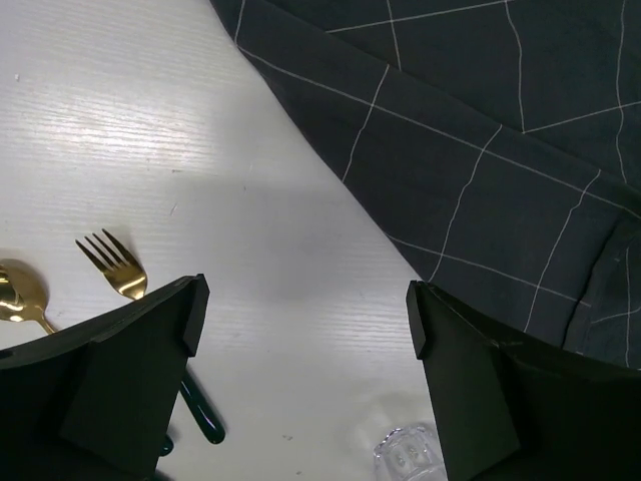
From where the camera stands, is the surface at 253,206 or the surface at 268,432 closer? the surface at 253,206
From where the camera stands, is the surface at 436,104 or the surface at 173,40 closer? the surface at 173,40
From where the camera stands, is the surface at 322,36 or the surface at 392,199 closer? the surface at 322,36
